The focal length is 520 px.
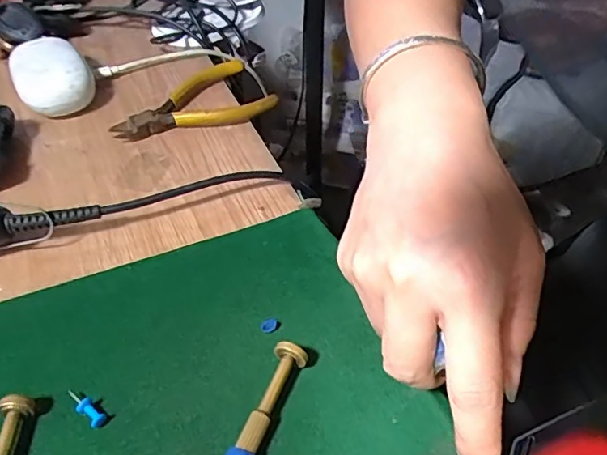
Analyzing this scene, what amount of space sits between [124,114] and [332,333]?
0.799ft

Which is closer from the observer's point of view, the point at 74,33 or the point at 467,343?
the point at 467,343

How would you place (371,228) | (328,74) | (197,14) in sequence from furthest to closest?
(328,74), (197,14), (371,228)

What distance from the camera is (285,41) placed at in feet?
4.680

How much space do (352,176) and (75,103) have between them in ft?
3.801

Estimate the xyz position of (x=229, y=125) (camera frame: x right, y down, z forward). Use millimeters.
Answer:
(-55, -76, 390)

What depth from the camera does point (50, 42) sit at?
0.429 metres

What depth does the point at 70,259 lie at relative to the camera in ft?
0.992

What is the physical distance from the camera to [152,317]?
268 millimetres

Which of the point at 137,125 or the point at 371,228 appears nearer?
the point at 371,228

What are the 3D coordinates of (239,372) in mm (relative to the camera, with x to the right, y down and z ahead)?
(-30, 68, 245)

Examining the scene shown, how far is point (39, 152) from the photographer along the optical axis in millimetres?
371

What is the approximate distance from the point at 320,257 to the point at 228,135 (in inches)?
5.48

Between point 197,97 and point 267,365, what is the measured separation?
0.247 m

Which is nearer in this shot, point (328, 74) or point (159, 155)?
point (159, 155)

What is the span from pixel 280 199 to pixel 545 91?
3.034ft

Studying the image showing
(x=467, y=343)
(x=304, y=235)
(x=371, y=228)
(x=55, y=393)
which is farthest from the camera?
(x=304, y=235)

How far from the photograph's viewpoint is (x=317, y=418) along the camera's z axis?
22.9cm

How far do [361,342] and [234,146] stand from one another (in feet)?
0.582

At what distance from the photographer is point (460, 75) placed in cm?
21.7

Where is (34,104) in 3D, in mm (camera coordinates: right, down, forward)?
(-199, -91, 385)

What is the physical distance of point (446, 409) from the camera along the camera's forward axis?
0.745ft

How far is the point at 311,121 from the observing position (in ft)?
4.506
